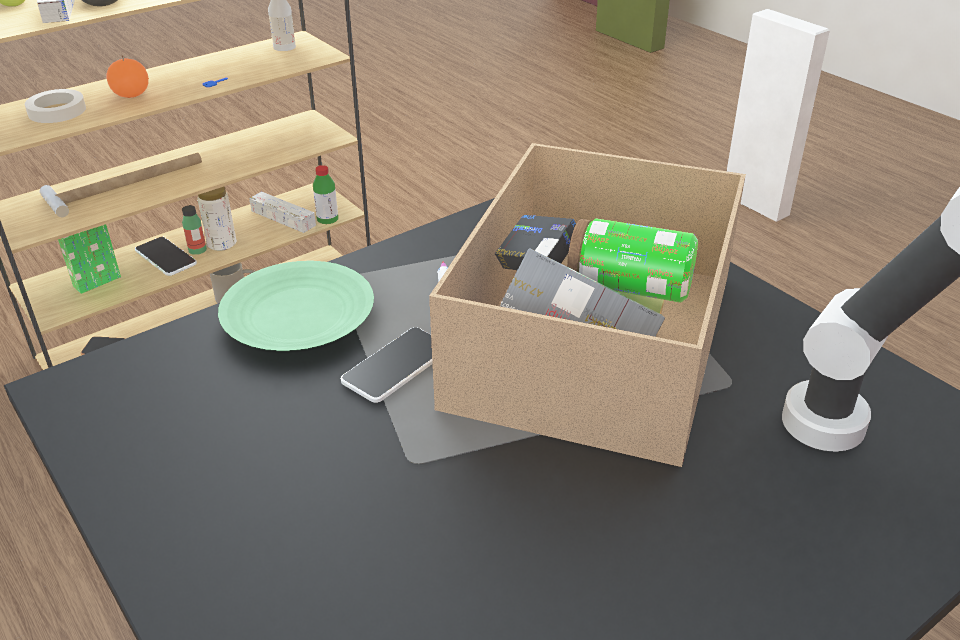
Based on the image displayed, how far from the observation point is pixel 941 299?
7.873 feet

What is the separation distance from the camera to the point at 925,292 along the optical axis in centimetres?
93.7

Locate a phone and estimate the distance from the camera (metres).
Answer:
[391, 366], 1.200 metres

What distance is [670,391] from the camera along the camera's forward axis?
3.310ft

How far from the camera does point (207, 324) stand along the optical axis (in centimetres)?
129.1

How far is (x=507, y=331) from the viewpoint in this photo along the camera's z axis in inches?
40.79

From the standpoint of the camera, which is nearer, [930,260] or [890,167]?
[930,260]

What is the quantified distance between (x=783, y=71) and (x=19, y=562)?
2134mm

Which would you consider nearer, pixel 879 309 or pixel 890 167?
pixel 879 309

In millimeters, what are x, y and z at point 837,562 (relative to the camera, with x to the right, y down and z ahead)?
(364, 247, 959)

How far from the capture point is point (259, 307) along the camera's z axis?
1313 mm

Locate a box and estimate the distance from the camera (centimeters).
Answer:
[537, 238], 117.1 centimeters

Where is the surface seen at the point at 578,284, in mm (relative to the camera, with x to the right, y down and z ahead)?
(113, -41, 1082)

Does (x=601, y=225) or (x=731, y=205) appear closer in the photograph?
(x=601, y=225)

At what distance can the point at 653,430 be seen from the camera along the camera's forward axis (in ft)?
3.440

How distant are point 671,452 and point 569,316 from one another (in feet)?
0.629

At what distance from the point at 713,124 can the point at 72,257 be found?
214.0cm

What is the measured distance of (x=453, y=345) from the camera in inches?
42.31

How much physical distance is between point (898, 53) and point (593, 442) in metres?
2.845
